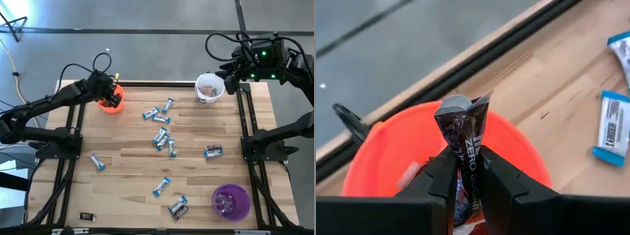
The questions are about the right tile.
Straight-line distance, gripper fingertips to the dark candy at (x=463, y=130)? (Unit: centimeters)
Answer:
around 3.0 centimeters
